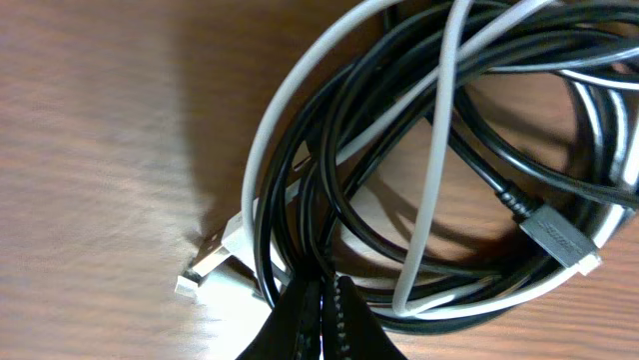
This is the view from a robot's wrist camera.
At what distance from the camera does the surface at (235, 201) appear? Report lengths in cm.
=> 9.7 centimeters
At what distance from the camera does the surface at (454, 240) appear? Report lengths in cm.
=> 11.1 centimeters
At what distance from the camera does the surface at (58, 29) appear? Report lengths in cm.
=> 7.6 centimeters
